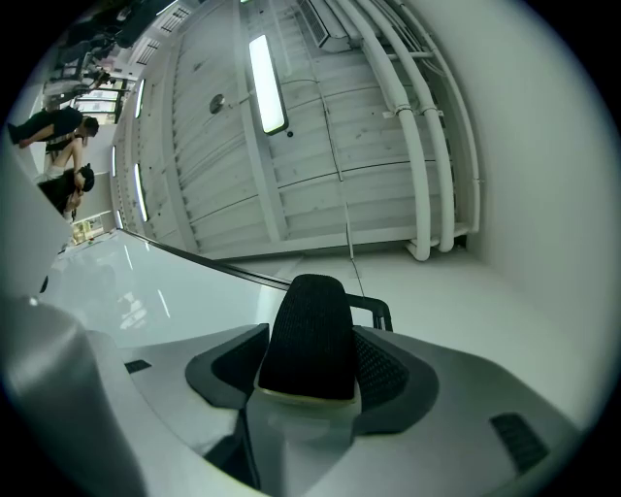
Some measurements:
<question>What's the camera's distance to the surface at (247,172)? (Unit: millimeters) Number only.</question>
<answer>1392</answer>
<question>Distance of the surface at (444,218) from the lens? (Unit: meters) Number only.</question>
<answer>0.715</answer>
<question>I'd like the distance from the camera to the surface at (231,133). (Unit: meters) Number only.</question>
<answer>1.268</answer>
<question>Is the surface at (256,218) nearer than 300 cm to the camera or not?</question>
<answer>yes</answer>
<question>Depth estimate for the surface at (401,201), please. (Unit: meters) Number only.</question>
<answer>1.091</answer>
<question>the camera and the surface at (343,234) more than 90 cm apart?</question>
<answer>yes</answer>
